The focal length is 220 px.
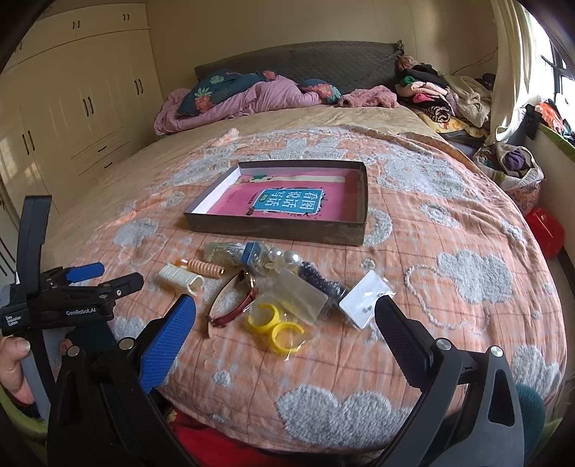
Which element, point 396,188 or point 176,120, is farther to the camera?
point 176,120

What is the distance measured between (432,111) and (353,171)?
4.394 ft

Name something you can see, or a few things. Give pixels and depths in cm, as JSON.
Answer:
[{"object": "dark beads", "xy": [319, 278], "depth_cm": 24.7}, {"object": "crumpled purple quilt", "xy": [234, 100], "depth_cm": 137.3}]

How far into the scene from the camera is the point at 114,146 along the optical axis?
5.650 feet

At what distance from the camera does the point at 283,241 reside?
0.331m

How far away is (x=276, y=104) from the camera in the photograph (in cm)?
137.6

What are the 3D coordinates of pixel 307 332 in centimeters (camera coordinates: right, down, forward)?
(2.4, 10.5, 22.2)

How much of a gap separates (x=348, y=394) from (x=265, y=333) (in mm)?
110

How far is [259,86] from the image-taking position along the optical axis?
1.339m

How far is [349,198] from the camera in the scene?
39.4 cm

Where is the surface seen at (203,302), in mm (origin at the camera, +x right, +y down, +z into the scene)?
(-108, 88, 268)

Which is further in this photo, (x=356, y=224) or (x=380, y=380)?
(x=356, y=224)

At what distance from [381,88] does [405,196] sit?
4.743 ft

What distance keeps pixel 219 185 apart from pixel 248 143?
0.375m

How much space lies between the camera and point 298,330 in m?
0.223

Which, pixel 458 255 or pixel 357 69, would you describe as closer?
pixel 458 255

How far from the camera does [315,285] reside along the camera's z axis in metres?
0.244

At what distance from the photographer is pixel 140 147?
208.1 cm
